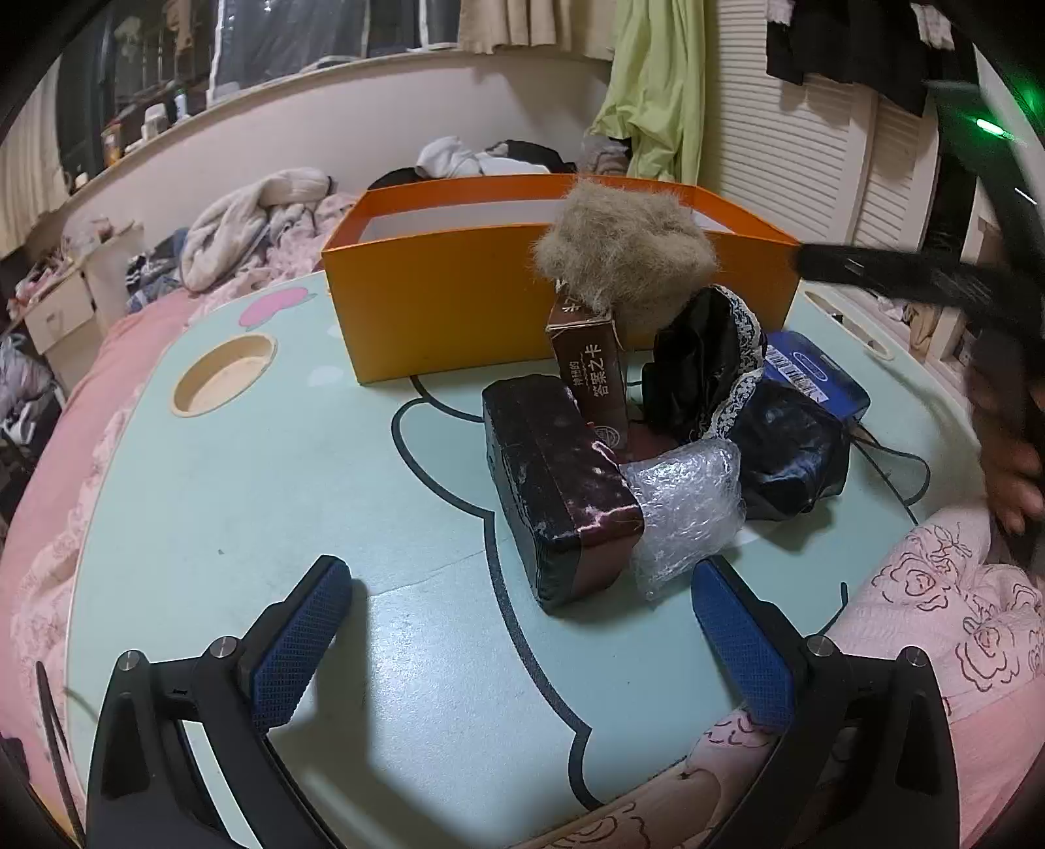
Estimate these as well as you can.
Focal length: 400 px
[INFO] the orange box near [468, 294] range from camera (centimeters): 15.5
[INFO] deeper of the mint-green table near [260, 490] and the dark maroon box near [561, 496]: mint-green table
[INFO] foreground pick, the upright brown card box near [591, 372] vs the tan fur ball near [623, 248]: tan fur ball
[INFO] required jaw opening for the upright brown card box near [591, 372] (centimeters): 2.0
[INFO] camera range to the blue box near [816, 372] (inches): 6.0
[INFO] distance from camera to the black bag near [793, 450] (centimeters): 10.1
